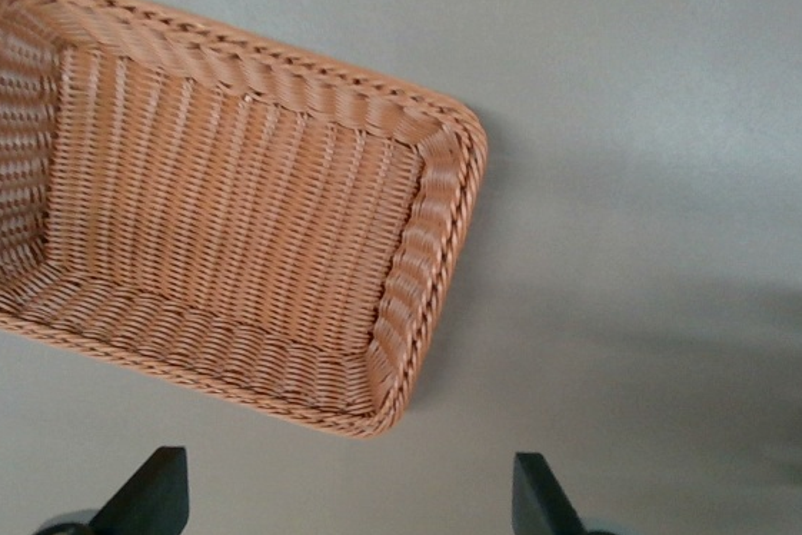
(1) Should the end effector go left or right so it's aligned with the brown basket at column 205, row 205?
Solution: Left.
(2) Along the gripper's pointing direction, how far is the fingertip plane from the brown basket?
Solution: Approximately 27.0 cm.
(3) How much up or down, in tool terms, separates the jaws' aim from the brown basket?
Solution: 9.0 cm up.
